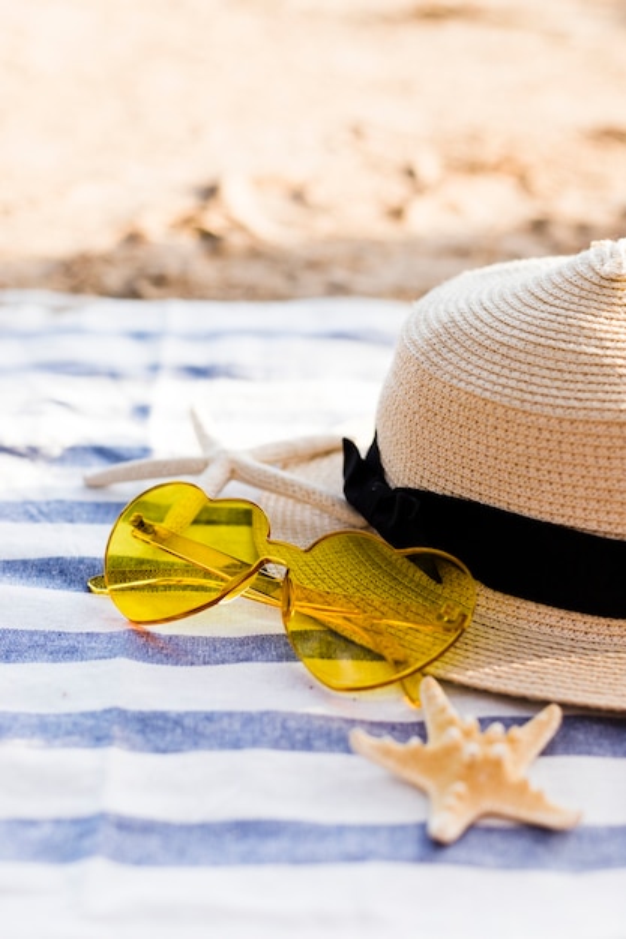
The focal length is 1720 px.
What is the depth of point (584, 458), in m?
0.537
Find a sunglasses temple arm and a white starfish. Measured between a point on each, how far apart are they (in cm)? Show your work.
Sunglasses temple arm: at (209, 563), depth: about 58.4 cm
White starfish: at (243, 468), depth: about 63.6 cm
Gap in the image plane: about 3.4 cm
Depth gap = 63.6 - 58.4 = 5.2 cm
Distance = sqrt(gap in the image plane^2 + depth gap^2) = sqrt(3.4^2 + 5.2^2) = 6.2 cm
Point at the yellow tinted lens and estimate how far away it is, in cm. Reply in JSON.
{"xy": [374, 609], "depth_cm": 56.3}
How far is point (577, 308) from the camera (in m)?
0.549
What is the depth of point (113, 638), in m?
0.583
